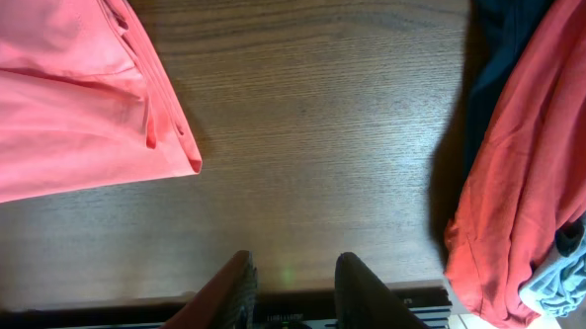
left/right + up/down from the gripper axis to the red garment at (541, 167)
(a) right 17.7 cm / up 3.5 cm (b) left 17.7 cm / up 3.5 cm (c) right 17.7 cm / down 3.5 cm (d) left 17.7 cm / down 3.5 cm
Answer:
c
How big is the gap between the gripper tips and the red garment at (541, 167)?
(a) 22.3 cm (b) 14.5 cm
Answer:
a
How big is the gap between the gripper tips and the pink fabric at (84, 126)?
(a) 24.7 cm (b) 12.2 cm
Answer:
a
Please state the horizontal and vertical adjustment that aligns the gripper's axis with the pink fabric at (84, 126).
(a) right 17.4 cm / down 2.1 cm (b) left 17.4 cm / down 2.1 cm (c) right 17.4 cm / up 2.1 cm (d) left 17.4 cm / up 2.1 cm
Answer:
b
